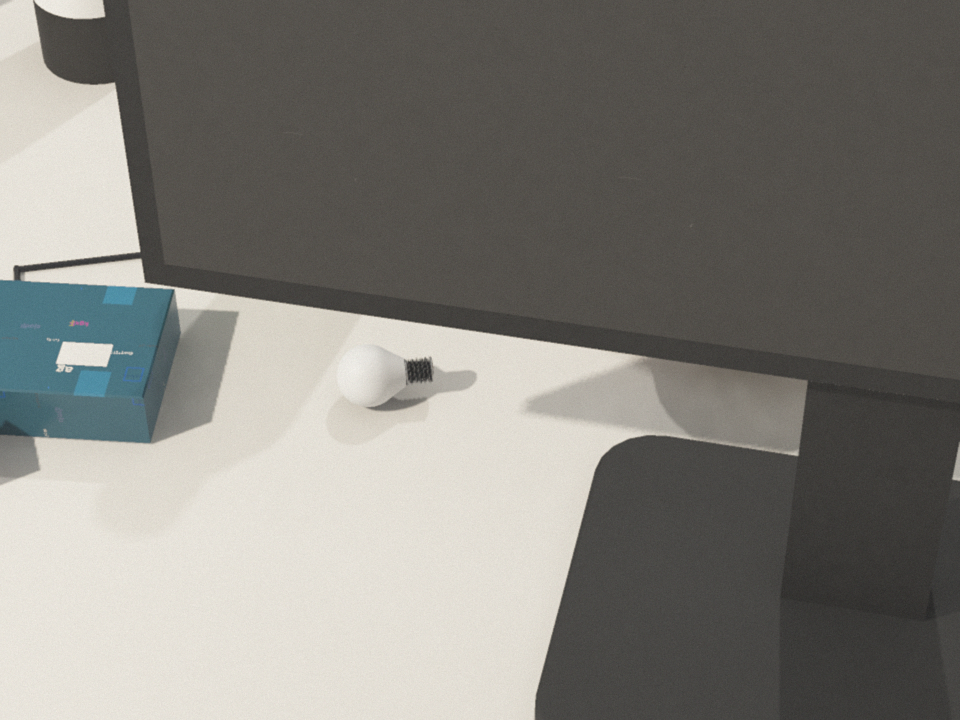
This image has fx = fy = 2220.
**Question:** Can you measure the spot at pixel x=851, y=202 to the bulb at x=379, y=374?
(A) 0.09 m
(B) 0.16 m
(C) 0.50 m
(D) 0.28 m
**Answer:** D

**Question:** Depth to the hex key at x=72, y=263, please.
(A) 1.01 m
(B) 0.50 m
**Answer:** A

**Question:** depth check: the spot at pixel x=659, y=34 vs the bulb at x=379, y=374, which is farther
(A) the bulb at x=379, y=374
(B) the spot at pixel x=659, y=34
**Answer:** A

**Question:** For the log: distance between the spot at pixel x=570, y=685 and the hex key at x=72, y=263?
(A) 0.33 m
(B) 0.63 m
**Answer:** A

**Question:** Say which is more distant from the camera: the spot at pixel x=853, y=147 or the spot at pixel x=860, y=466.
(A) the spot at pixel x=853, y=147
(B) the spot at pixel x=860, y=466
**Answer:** B

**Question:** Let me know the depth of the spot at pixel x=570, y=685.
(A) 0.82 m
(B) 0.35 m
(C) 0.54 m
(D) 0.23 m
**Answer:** A

